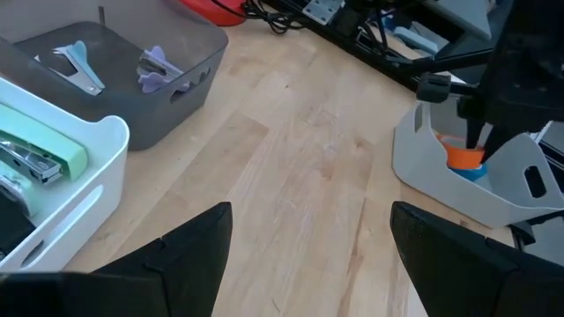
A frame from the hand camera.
> Of the grey bin near (120,26) and the white bin near (67,210), which do my fingertips lie closer to? Use a full sentence.
Between the white bin near (67,210) and the grey bin near (120,26), the end-of-arm tool is nearest to the white bin.
> What's the left-right separation from the fingertips to the stapler near (48,158)? Use a full sentence.
I need to move sideways to line up with the stapler near (48,158), and the move is 189 mm to the left.
> Report the depth value at the stapler near (48,158). Use a full sentence.
The scene depth at the stapler near (48,158) is 213 mm.
